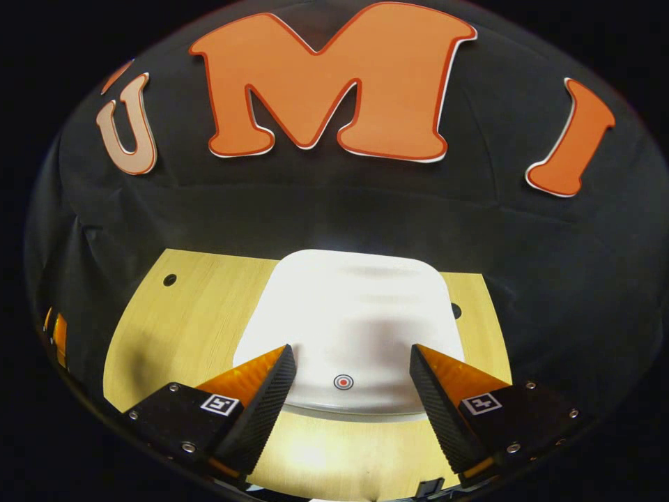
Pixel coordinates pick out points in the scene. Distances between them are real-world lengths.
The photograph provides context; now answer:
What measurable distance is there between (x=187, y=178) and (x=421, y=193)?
42.3cm

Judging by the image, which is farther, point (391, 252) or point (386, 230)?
point (391, 252)

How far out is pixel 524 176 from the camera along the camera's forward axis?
235mm

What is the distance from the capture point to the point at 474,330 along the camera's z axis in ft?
1.437

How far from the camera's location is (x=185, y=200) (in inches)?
15.70

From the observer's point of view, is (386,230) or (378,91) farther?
(386,230)

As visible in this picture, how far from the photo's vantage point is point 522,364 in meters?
0.504

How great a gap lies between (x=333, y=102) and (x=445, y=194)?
228 mm

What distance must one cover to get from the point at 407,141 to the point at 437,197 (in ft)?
0.423

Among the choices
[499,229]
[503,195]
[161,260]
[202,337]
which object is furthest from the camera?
[161,260]

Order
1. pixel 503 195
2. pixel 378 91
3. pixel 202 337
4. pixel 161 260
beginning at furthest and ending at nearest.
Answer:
pixel 161 260 > pixel 202 337 > pixel 503 195 > pixel 378 91

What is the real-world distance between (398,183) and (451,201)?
10.1 cm

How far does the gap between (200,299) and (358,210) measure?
0.490 m

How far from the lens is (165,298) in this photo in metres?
0.516

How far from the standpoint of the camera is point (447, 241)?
16.84 inches

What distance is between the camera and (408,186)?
12.32 inches

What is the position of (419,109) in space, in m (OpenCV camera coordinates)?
(0.094, -0.186, 0.194)

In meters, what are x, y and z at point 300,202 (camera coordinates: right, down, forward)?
(-0.060, -0.096, 0.379)

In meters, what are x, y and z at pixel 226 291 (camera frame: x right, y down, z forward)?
(-0.292, 0.121, 0.541)

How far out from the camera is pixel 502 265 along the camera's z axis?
47.0cm

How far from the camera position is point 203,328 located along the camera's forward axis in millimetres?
456

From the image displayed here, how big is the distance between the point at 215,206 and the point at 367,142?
1.103 feet

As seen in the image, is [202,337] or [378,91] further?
[202,337]
